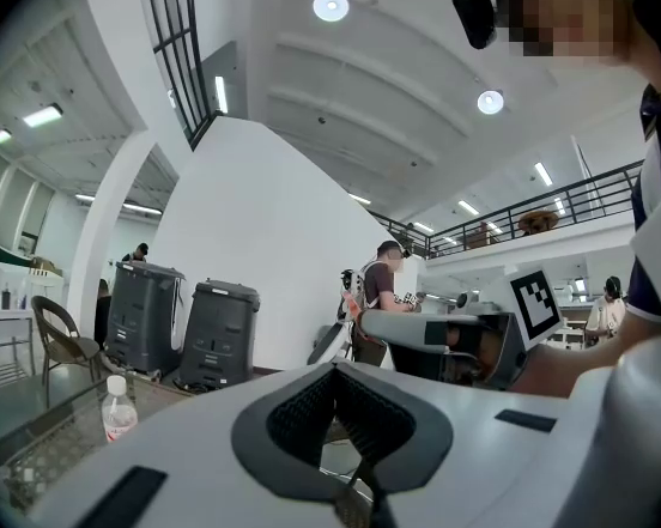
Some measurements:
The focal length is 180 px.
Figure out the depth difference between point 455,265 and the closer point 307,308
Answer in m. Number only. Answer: 1.80
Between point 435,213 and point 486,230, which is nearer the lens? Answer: point 486,230
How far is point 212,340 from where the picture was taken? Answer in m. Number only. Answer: 1.22
